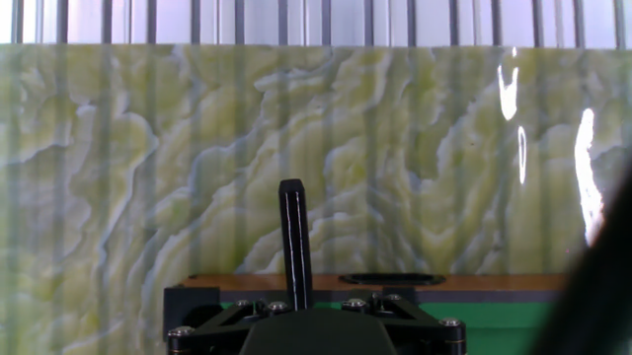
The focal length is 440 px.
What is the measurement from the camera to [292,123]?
1.353ft

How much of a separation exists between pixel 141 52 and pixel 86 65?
5.1cm

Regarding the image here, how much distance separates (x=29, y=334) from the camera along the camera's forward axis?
0.397 meters

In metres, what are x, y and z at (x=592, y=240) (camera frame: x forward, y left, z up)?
(0.416, -0.254, -0.052)

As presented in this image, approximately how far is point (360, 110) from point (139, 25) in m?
0.219

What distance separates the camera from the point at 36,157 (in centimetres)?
40.3

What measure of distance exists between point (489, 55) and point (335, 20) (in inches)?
5.84

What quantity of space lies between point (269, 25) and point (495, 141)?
237mm

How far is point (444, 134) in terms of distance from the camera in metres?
0.416

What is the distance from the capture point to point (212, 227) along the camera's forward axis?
405 millimetres

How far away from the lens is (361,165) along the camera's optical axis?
413 mm

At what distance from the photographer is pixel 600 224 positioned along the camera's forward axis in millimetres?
417

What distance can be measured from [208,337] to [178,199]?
11.41 inches

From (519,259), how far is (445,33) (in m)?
0.223

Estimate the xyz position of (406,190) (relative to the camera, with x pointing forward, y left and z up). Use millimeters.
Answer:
(413, -80, -6)

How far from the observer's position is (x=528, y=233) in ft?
1.359

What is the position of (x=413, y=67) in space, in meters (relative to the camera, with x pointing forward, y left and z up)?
(0.418, -0.087, 0.109)

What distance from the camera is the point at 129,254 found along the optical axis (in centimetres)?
40.2
